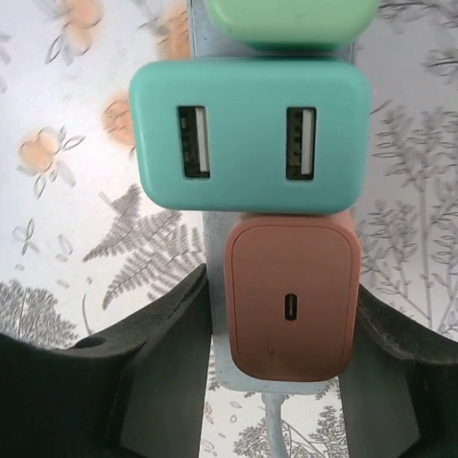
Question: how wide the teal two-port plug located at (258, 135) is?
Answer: 2.7 cm, roughly.

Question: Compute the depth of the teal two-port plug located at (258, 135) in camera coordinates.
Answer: It's 6.7 cm away.

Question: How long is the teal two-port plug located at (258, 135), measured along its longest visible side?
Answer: Probably 4.3 cm.

